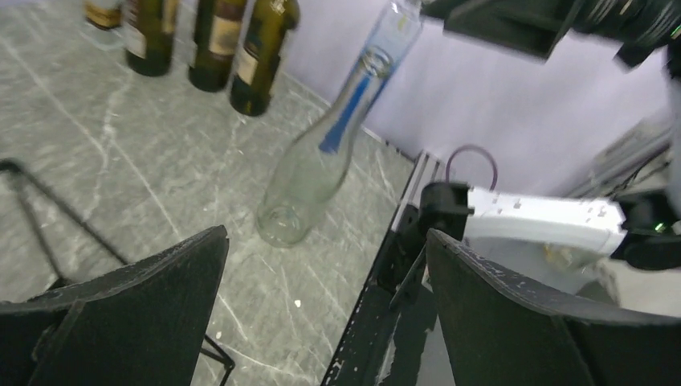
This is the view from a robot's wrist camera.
Input: Are the camera and point column 629, row 59 separated by more than 49 centimetres?
Output: No.
Input: Are the camera and point column 582, row 99 separated by more than 30 centimetres?
Output: Yes.
Input: Are the camera and point column 318, row 111 separated by more than 41 centimetres?
Output: Yes.
Input: Are the camera and point column 517, row 363 separated by more than 20 centimetres?
Output: No.
Input: Are the camera and point column 353, row 237 separated by more than 100 centimetres?
Output: No.
Input: Are the camera and point column 136, row 289 separated by more than 6 centimetres?
Output: Yes.
Input: how far away is point column 552, row 160 from the camera in this shot
No need to be exact. Answer in a sentence.
Output: From where the picture was taken, point column 552, row 160 is about 71 centimetres away.
Input: How far apart are point column 318, row 111 and point column 552, row 160 in real space, point to point? No need to be exact. Answer in a sentence.
Output: distance from point column 318, row 111 to point column 552, row 160 is roughly 50 centimetres
